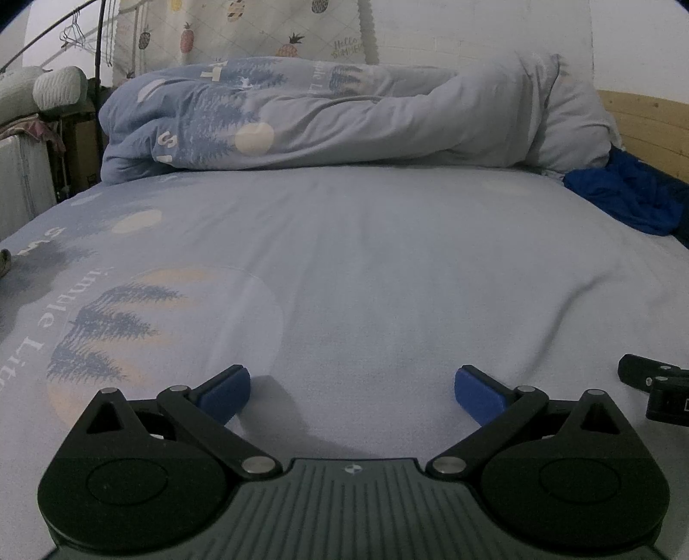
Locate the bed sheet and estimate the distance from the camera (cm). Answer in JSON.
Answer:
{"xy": [388, 267], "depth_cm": 27.7}

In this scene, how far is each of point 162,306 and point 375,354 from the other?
6.63 inches

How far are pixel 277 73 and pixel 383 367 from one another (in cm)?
82.6

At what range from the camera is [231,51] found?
3.250ft

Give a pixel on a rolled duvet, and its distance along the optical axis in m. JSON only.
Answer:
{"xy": [345, 116], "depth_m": 0.556}

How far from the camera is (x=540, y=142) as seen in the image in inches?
25.16

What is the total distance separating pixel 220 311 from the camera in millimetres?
223

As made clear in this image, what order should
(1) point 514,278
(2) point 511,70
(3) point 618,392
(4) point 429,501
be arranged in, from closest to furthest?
1. (4) point 429,501
2. (3) point 618,392
3. (1) point 514,278
4. (2) point 511,70

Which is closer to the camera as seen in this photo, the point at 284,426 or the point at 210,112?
the point at 284,426

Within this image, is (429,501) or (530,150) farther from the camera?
(530,150)

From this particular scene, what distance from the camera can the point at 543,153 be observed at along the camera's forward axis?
654 millimetres

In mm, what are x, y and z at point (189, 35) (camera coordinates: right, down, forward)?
(-675, -1050, 927)

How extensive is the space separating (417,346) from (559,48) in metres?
1.449

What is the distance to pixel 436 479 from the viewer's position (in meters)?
0.055

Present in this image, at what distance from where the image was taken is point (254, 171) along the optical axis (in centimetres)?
59.1

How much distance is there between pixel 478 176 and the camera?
0.587 meters

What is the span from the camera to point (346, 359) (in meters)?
0.184

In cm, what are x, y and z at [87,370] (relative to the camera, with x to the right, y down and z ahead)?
(-17.7, 5.7, 16.0)

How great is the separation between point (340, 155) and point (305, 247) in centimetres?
32.9
